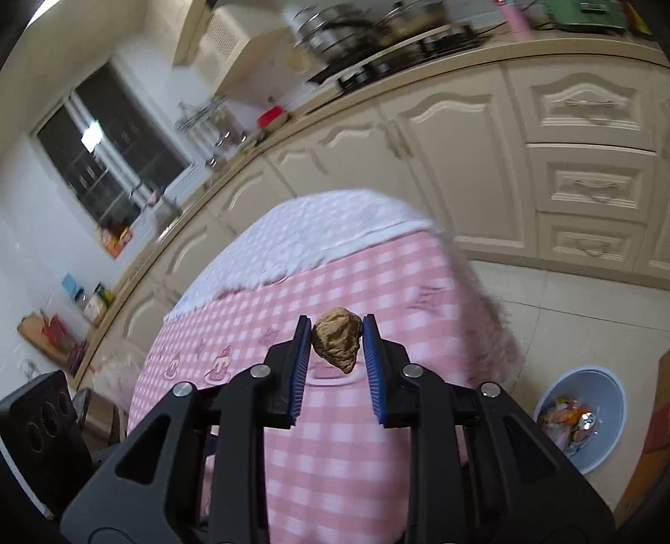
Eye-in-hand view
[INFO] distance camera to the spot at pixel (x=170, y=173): 1537 mm
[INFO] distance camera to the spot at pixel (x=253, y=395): 68 mm
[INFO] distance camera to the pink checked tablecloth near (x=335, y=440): 132 mm
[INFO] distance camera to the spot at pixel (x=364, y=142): 850 mm
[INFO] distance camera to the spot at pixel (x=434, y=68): 478 mm
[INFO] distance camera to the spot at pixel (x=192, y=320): 384 mm
